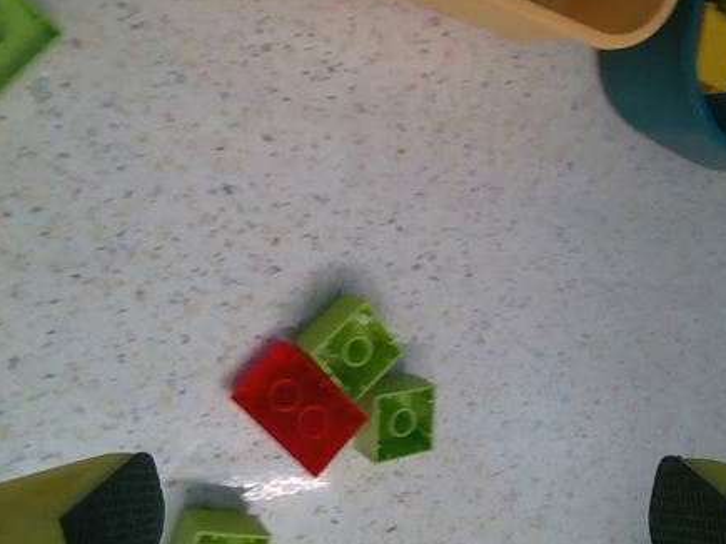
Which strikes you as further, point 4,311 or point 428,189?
point 428,189

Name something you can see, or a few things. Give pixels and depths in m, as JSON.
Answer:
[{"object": "red brick", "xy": [299, 406], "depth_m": 0.266}]

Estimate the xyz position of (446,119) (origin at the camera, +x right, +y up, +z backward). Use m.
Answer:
(0.040, 0.072, -0.303)

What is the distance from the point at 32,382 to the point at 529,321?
0.236 m

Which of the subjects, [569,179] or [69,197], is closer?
[69,197]

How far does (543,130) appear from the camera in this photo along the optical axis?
1.092 ft

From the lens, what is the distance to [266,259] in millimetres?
270

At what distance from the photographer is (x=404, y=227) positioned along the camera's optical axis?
0.300 m

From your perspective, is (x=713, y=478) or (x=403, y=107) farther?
(x=403, y=107)

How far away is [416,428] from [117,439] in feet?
0.415

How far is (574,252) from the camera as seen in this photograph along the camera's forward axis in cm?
35.8

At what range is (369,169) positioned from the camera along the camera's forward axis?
28.7cm

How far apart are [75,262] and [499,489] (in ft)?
0.809

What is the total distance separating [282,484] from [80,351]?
105 millimetres

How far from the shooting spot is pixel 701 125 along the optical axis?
0.298 metres

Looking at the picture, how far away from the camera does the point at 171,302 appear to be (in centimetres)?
25.4

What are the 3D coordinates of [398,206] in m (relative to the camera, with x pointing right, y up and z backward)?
(0.016, 0.030, -0.297)

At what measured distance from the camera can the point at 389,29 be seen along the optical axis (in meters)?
0.281
